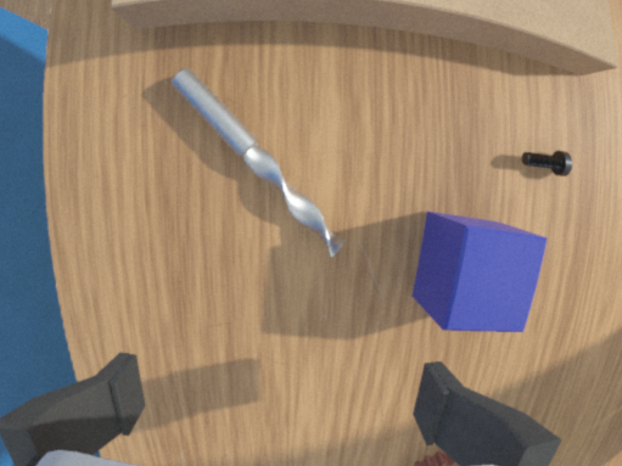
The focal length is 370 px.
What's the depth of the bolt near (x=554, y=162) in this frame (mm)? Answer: Around 136 mm.
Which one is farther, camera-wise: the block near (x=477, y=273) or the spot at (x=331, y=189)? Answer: The spot at (x=331, y=189).
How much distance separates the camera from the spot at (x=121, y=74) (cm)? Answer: Around 12.5 cm.
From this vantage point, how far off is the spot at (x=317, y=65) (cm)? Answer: Around 13.1 cm.
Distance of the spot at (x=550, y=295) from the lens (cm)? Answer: Around 15.7 cm.
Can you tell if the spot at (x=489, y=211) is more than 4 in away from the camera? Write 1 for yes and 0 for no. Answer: 1
